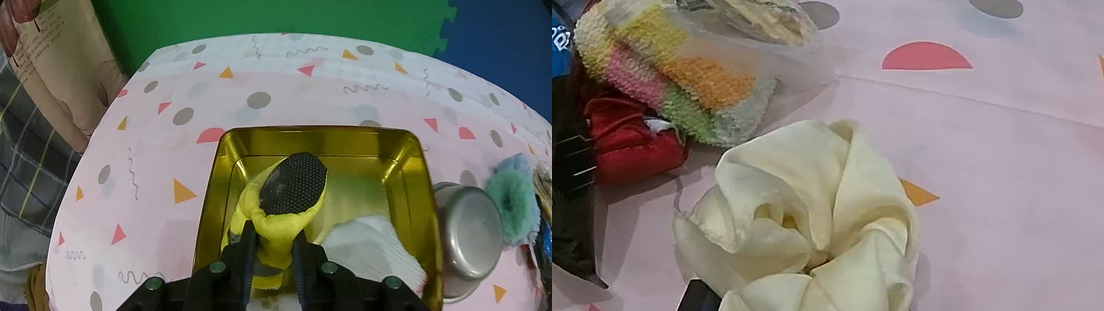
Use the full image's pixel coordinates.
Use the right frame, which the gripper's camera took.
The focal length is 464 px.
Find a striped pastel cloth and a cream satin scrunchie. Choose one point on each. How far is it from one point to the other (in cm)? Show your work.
Striped pastel cloth: at (676, 72), depth ≈ 13.2 cm
Cream satin scrunchie: at (812, 260), depth ≈ 10.2 cm
Gap across the image ≈ 6.3 cm
Depth gap = 13.2 − 10.2 = 3.0 cm
Straight-line distance = √(gap across the image² + depth gap²) = √(6.3² + 3.0²) = 7.0 cm
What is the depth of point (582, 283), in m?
0.131
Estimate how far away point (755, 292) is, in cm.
9.2
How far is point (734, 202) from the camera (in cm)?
10.3
